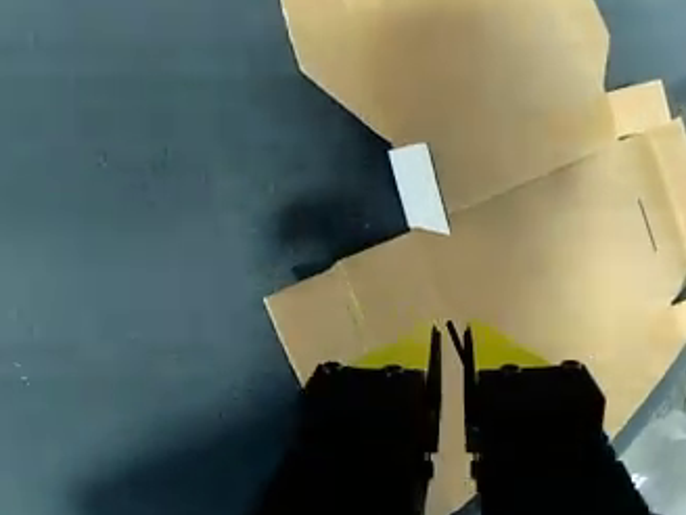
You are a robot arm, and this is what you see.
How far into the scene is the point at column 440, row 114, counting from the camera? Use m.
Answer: 0.206 metres
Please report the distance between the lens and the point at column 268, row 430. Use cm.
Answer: 17.1 centimetres
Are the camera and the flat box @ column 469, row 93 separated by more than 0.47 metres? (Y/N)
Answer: N
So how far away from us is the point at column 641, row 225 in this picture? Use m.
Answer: 0.266 metres
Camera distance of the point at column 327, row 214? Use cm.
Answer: 18.5 centimetres
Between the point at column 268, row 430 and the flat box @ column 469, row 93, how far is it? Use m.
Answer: 0.191 metres
